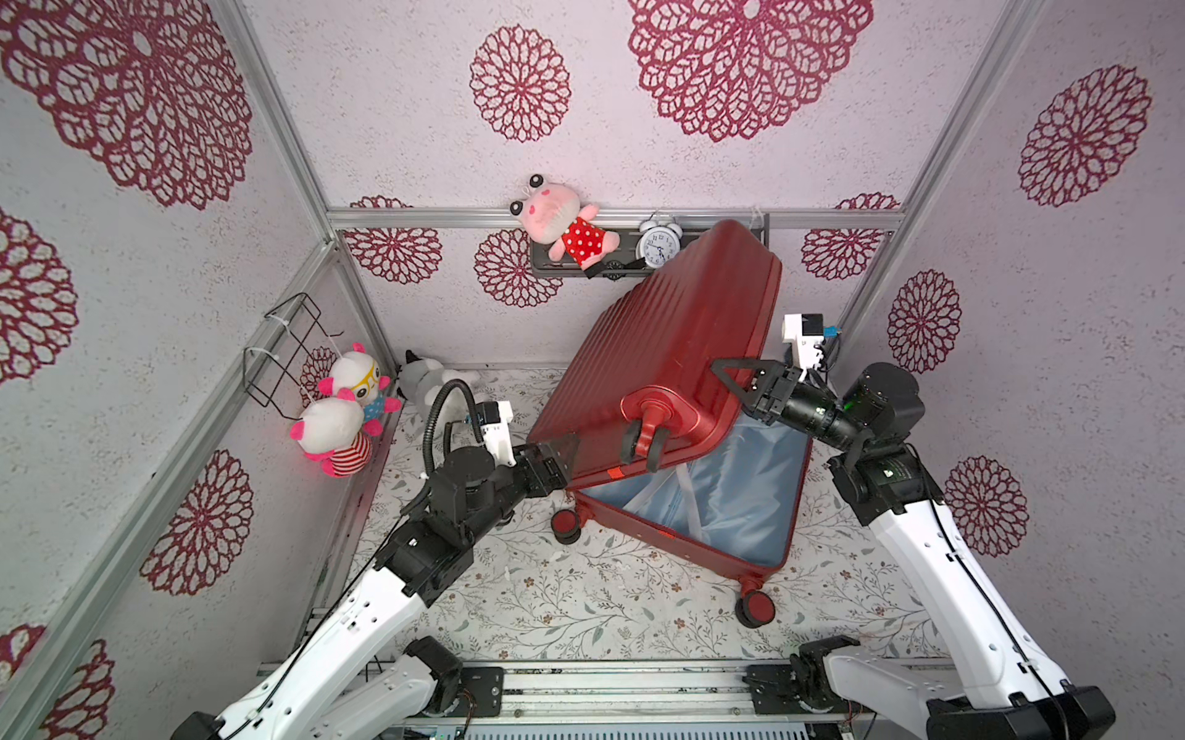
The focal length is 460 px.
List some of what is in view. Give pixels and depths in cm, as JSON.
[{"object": "pink frog plush toy", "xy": [558, 219], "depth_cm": 84.9}, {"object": "white plush with yellow glasses", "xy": [354, 376], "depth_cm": 95.2}, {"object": "white plush red striped shirt", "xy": [328, 430], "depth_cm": 86.7}]
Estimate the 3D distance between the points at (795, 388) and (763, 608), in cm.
44.6
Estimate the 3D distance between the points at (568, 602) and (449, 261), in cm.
77.4
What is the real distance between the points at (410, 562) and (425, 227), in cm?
75.2
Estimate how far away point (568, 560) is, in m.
0.90
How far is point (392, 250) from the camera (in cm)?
101.9
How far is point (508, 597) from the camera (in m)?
0.86
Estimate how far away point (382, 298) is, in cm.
111.0
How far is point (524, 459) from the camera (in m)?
0.59
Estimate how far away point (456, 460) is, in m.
0.52
